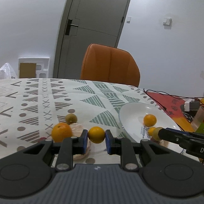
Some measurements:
how wide the green kiwi @ (x=71, y=118) is, in inches? Use a full sentence.
=> The green kiwi @ (x=71, y=118) is roughly 1.1 inches across.
Given the orange chair @ (x=110, y=64) and the peeled fruit @ (x=76, y=127), return the one farther from the camera. Use a full sentence.
=> Of the two, the orange chair @ (x=110, y=64) and the peeled fruit @ (x=76, y=127), the farther is the orange chair.
How far would I have to move to get from the peeled fruit @ (x=76, y=127) to the orange chair @ (x=110, y=64) in a straight line, in inches? Use a full sentence.
=> A straight line from the peeled fruit @ (x=76, y=127) to the orange chair @ (x=110, y=64) would be 26.0 inches long.
